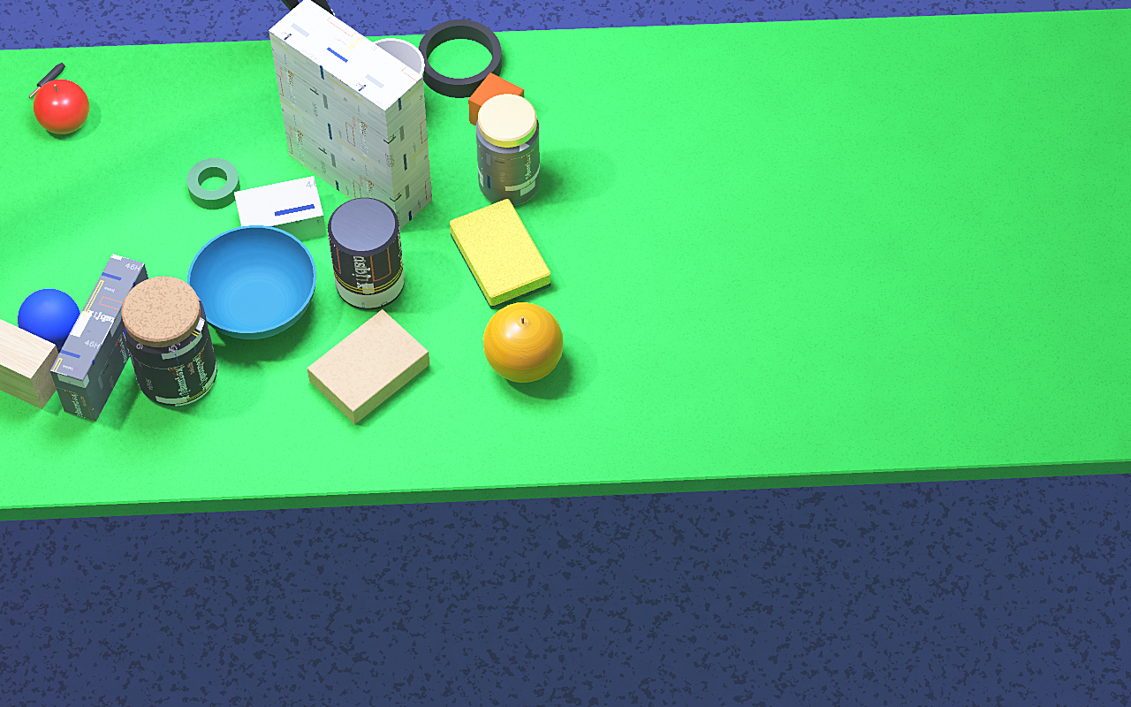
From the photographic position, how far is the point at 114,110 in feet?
8.747

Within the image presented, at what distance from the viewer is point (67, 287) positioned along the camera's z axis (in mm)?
2542

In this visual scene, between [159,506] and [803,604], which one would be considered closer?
[159,506]

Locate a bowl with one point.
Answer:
(253,281)

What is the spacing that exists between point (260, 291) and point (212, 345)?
11.0cm

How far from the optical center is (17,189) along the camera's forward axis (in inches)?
102.73

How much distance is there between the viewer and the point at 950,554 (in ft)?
10.283

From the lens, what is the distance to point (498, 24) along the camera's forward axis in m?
3.602

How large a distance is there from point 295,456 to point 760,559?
89.2 cm

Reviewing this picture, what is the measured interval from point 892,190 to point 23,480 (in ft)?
3.222

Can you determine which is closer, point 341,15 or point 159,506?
point 159,506

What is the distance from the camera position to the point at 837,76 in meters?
2.694

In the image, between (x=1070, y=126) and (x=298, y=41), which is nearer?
(x=298, y=41)

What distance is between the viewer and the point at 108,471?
2425mm

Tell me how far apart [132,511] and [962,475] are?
85.2 centimetres

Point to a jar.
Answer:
(169,341)

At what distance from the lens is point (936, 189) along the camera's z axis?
2.612m

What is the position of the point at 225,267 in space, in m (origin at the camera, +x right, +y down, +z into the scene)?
(-0.363, -0.092, 2.536)

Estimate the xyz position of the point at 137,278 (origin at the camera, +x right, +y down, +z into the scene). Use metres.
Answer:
(-0.442, -0.077, 2.452)
